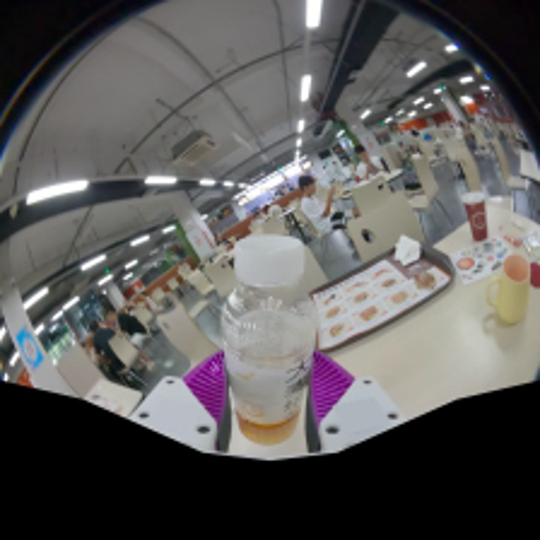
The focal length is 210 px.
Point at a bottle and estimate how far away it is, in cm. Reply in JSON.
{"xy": [268, 326], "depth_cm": 9.4}
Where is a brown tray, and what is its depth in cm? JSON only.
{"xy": [435, 256], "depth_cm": 42.5}
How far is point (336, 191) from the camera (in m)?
2.546
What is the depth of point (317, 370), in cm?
10.9
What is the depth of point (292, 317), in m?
0.096
